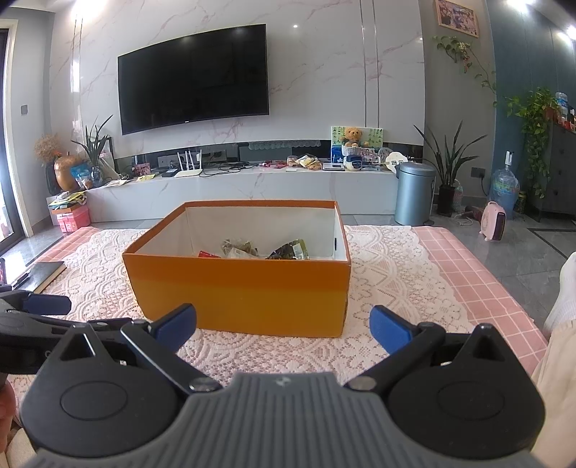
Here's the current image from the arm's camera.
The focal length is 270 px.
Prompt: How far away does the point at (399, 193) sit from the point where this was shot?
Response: Around 63.7in

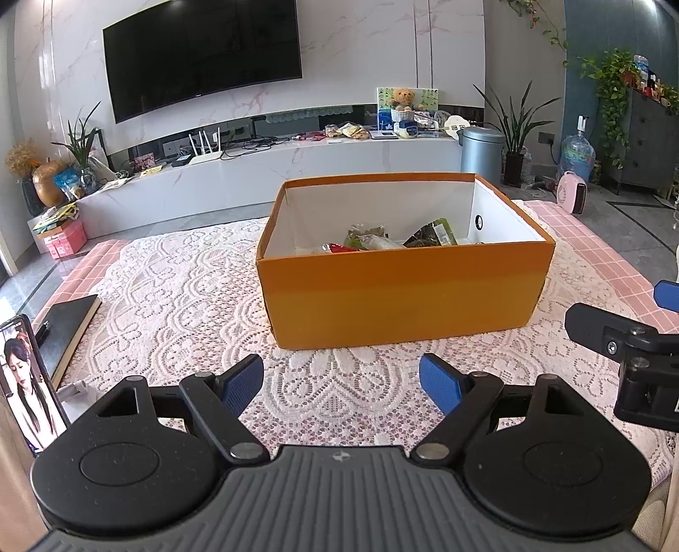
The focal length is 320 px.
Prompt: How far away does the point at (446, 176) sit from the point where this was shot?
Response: Around 17.0in

